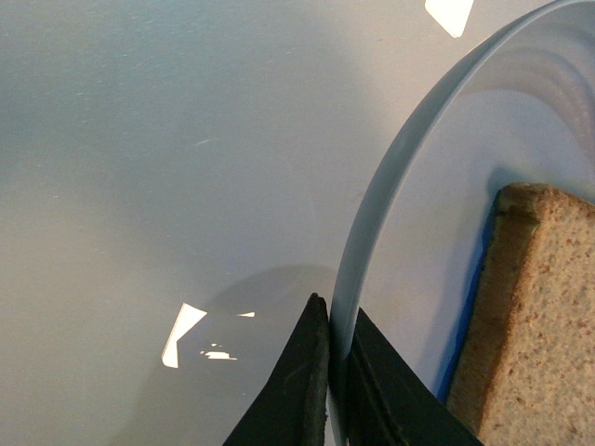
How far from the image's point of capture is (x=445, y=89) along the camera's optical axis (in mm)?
85

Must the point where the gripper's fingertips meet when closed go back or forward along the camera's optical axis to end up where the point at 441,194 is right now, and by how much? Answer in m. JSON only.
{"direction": "forward", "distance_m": 0.022}

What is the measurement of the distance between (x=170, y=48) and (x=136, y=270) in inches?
5.15

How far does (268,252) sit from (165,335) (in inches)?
3.25

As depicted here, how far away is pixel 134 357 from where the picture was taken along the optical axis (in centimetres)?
21.4

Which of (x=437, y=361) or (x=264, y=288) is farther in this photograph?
(x=264, y=288)

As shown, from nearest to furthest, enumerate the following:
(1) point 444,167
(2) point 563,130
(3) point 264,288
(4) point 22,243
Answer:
(1) point 444,167, (2) point 563,130, (4) point 22,243, (3) point 264,288

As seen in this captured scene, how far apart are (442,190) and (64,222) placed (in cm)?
18.4

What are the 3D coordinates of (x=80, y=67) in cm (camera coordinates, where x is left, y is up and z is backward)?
(11.4, 8.5, -19.3)

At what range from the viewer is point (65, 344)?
0.195 m

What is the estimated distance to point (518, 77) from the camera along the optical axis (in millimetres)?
131

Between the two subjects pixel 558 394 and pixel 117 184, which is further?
pixel 117 184

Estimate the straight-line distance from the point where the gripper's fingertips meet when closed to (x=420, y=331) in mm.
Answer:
44

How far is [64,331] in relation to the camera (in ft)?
0.640

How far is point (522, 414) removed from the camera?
0.130 meters

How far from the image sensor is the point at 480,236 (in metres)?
0.138

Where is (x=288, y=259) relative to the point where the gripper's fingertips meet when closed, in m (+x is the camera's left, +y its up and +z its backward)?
(0.015, 0.000, -0.158)

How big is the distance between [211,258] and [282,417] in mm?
180

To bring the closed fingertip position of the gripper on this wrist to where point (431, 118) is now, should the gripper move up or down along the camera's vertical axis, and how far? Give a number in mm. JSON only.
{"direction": "up", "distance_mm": 46}

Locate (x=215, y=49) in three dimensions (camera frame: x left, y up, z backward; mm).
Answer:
(51, 111, -229)

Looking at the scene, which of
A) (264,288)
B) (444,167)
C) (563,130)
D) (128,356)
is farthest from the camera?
(264,288)

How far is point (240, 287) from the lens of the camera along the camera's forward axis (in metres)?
0.244

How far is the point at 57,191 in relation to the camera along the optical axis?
19.1cm

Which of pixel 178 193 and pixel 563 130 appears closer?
pixel 563 130

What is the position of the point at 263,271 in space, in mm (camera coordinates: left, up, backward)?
(23, -29, -251)

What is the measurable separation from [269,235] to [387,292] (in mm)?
144
